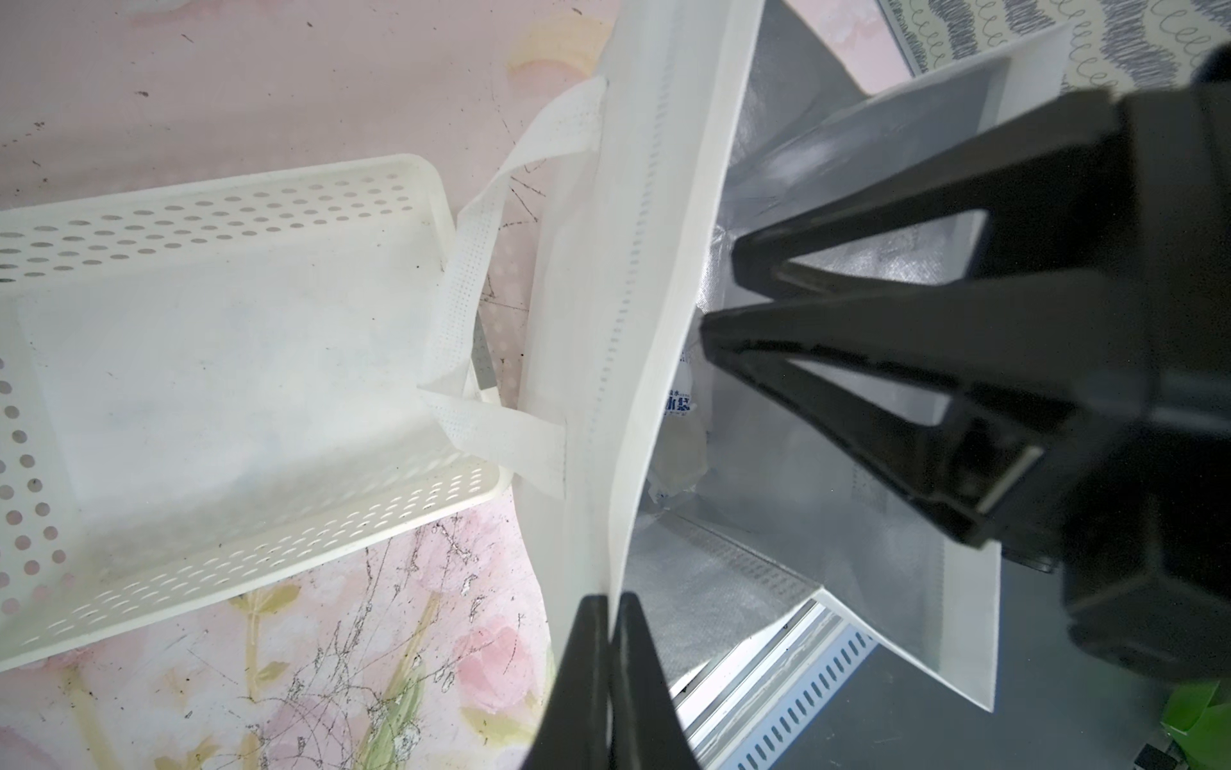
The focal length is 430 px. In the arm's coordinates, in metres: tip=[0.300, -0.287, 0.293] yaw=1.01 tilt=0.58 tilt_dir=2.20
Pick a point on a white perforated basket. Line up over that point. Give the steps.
White perforated basket: at (224, 442)
Spot straight below the gripper: (529, 460)
Error right in the image ≈ -0.218 m
Error up in the image ≈ 0.019 m
Image right, in the arm's axes = (cos(yaw), sin(yaw)) = (cos(1.01), sin(1.01)) = (0.532, 0.847)
Image up, in the arm's axes = (-sin(yaw), cos(yaw)) = (-0.847, 0.532)
Move = error right × image right + error up × image up = -0.218 × (0.532, 0.847) + 0.019 × (-0.847, 0.532) = (-0.132, -0.175) m
Target = tip + move = (0.300, -0.287) + (-0.132, -0.175) = (0.168, -0.462) m
Length of the move = √((-0.132)² + (-0.175)²) = 0.219 m
Already lined up (within 0.02 m)? 0.219 ≥ 0.02, so no
